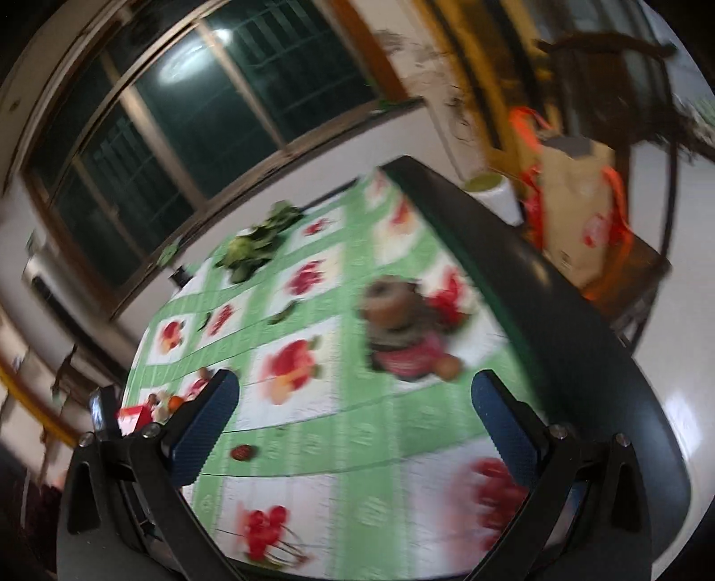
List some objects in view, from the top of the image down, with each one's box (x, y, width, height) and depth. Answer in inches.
white paper roll: [465, 175, 58, 51], 39.7 in
green leafy vegetable: [215, 201, 88, 83], 23.1 in
brown clay figurine: [360, 276, 102, 105], 7.2 in
orange fruit: [168, 396, 17, 18], 12.8 in

